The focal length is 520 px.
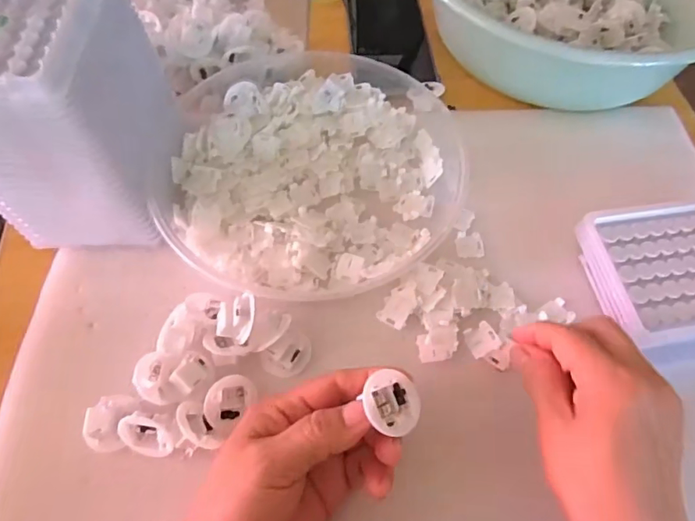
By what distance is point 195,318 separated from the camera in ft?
1.09

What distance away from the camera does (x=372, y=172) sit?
41.0 centimetres

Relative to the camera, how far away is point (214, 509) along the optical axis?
24.8cm

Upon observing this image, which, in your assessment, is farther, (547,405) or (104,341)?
(104,341)

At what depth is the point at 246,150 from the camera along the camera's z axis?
419mm

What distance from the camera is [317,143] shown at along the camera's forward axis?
1.391 feet

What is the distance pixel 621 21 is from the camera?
1.530ft

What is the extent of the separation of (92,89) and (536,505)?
357 millimetres

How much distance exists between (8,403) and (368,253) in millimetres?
242

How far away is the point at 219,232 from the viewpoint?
0.38m

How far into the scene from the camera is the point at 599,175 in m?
0.44

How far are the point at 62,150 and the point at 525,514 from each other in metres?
0.34

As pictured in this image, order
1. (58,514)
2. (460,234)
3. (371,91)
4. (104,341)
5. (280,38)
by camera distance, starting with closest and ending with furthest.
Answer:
(58,514), (104,341), (460,234), (371,91), (280,38)

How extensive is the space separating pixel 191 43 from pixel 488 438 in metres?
0.38

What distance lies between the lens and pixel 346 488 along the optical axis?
288 mm

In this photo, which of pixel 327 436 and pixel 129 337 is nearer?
pixel 327 436

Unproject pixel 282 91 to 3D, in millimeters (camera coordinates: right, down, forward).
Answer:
(-54, -141, 434)

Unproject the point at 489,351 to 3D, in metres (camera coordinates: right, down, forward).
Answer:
(0.093, 0.059, 0.336)

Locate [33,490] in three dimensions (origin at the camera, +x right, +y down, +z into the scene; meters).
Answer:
(-0.177, 0.130, 0.298)

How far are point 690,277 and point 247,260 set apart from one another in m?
0.30

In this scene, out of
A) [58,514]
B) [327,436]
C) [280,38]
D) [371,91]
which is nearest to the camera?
[327,436]

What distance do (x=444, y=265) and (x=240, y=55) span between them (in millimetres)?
253

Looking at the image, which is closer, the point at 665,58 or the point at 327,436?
the point at 327,436
